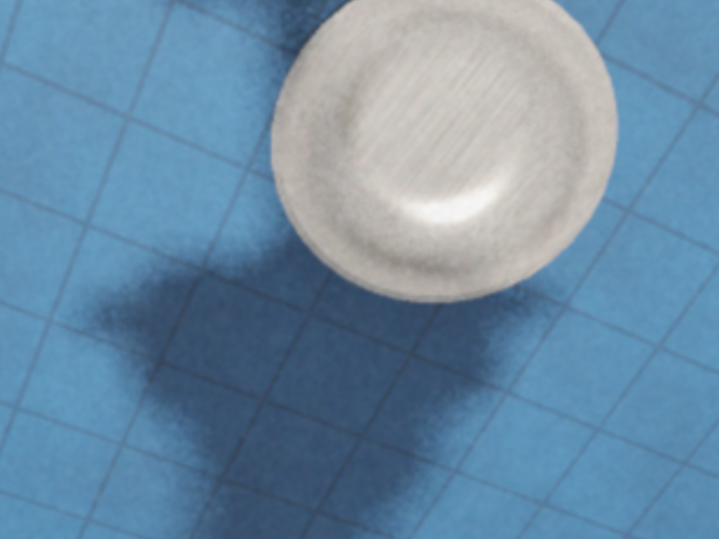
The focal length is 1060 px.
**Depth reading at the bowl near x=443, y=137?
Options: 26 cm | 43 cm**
43 cm

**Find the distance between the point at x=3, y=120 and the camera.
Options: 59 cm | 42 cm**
42 cm

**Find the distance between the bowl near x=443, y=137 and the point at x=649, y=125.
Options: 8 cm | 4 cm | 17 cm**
8 cm

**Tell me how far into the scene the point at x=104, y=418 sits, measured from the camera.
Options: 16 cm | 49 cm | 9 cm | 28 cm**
49 cm

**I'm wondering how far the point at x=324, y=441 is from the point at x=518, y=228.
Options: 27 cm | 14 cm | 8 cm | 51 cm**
14 cm

